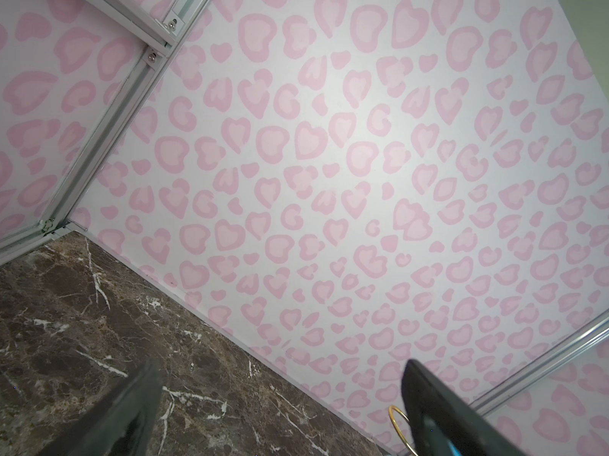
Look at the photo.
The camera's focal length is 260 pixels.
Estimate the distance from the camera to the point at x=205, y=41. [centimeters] 45.0
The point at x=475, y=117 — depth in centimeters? 58.3
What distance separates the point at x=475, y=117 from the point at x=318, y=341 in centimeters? 61.6
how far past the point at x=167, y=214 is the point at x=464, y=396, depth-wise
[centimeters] 30.9
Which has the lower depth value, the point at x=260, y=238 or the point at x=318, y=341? point at x=260, y=238
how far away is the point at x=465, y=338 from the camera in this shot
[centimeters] 77.4
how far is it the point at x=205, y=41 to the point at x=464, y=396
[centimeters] 112.2
